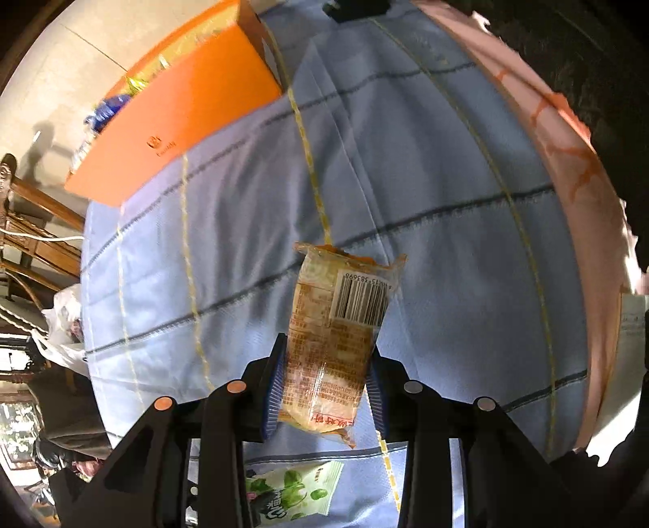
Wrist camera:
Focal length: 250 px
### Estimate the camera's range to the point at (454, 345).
Seen from the camera, the point at (454, 345) lies at a depth of 16.2 centimetres.

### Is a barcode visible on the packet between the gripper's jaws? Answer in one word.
Yes

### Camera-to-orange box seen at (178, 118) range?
The orange box seen at (178, 118) lies at roughly 22.0 centimetres from the camera.

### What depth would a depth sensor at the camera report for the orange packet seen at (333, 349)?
From the viewpoint of this photo, the orange packet seen at (333, 349) is 9.6 centimetres away.

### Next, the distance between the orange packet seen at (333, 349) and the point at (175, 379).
The distance of the orange packet seen at (333, 349) from the point at (175, 379) is about 23.3 centimetres.

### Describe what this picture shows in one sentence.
A black two-jawed gripper is positioned around a snack packet over a table covered with a blue cloth, with a green and white packet below it, an orange box of packets at the upper left and wooden chairs in the background.

